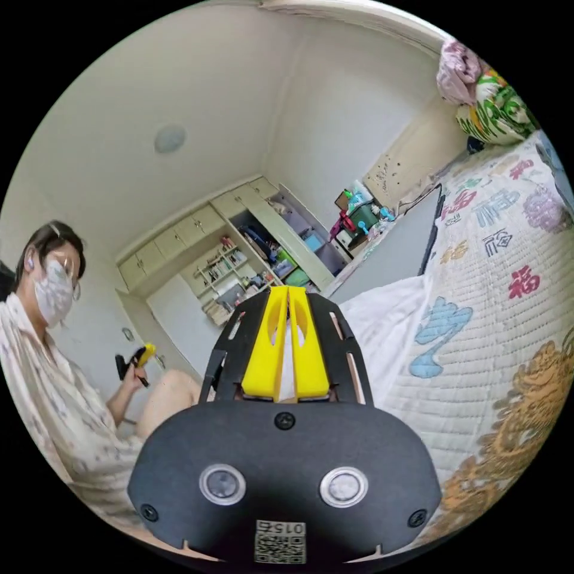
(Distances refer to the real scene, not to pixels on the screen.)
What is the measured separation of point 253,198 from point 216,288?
2300mm

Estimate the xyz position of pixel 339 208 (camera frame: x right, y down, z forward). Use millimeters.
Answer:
(1061, -1701, 3069)

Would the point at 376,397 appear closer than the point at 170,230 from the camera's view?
Yes

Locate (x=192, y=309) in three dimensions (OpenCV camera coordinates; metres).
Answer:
(-2.118, 0.384, 3.373)

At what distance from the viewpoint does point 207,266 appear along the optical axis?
360.7 centimetres

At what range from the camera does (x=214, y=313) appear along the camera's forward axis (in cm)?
301.5

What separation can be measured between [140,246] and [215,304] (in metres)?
2.102

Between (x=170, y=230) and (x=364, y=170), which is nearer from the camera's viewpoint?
(x=364, y=170)

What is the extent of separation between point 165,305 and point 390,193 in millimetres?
4863

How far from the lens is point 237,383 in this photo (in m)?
0.061

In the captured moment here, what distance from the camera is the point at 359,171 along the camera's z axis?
7.359 ft

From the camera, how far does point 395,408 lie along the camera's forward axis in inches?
6.07

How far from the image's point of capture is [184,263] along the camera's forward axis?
332.8cm

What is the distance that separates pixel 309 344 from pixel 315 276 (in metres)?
3.667

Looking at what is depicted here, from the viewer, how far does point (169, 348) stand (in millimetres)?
2776

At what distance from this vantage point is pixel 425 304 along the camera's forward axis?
0.825 feet

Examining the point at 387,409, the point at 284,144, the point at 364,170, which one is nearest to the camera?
the point at 387,409

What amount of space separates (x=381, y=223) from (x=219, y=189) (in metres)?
3.540

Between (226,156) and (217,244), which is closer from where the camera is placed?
(226,156)

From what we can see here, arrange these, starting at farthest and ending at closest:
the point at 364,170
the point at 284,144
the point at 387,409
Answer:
the point at 284,144 → the point at 364,170 → the point at 387,409

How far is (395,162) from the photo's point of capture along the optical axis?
1.657 meters

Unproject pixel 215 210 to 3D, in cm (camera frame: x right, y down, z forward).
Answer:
(-161.8, -183.2, 332.5)

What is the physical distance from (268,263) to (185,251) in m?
1.832
